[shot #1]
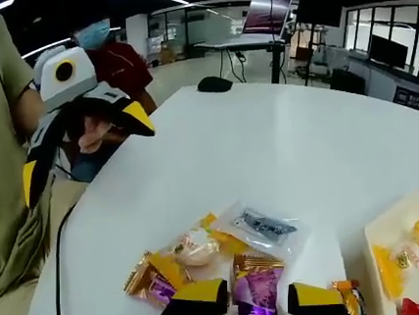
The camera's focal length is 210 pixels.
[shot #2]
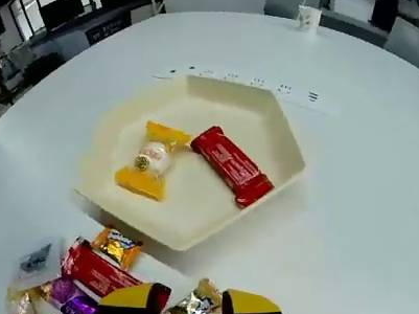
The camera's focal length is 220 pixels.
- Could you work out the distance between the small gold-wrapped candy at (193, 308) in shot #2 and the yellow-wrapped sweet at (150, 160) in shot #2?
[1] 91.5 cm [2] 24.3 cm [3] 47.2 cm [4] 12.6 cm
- [4] 12.6 cm
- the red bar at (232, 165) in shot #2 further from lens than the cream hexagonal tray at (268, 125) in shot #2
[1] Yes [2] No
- [2] No
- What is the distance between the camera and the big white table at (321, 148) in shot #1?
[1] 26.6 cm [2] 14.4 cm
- [1] 26.6 cm
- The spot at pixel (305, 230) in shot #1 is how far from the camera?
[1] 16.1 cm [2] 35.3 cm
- [1] 16.1 cm
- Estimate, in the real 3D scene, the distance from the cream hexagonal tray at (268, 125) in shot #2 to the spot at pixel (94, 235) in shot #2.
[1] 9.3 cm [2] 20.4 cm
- [2] 20.4 cm
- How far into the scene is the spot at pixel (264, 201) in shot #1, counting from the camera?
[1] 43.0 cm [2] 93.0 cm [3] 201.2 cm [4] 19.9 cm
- [4] 19.9 cm
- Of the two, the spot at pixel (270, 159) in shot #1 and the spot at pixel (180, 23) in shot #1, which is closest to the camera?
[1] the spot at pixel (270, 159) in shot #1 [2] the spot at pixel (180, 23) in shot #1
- [1] the spot at pixel (270, 159) in shot #1
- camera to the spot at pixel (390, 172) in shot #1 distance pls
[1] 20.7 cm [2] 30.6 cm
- [1] 20.7 cm
